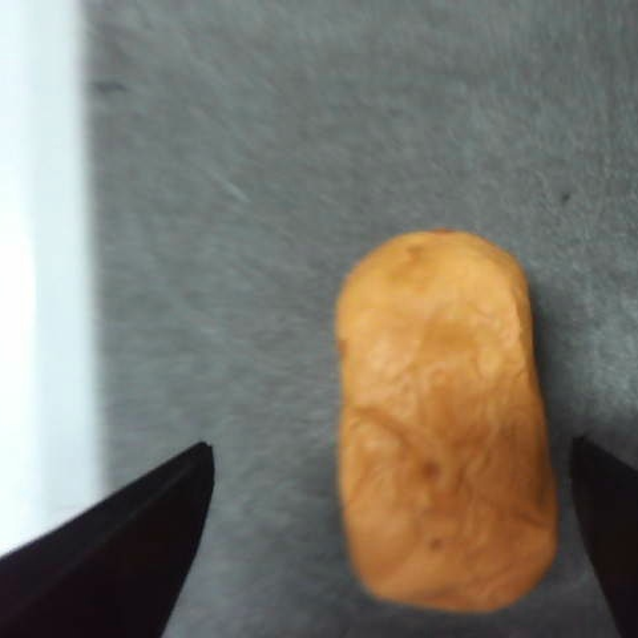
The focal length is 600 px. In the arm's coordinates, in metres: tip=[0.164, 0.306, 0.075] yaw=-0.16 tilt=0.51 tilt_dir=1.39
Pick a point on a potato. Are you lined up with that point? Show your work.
Potato: pixel (441, 419)
Spot straight below the gripper: (396, 459)
Error right in the picture ≈ 0.010 m
Error up in the picture ≈ 0.009 m
Picture right, in the arm's axes = (cos(yaw), sin(yaw)) = (cos(-0.16), sin(-0.16)) = (0.987, -0.159)
Picture up, in the arm's axes = (-sin(yaw), cos(yaw)) = (0.159, 0.987)
Move = error right · picture right + error up · picture up = 0.010 · (0.987, -0.159) + 0.009 · (0.159, 0.987) = (0.011, 0.007) m
New position = tip + move = (0.164, 0.306) + (0.011, 0.007) = (0.175, 0.313) m
Distance to move = √(0.011² + 0.007²) = 0.013 m
Lined up (within 0.02 m)? 0.013 < 0.02, so yes
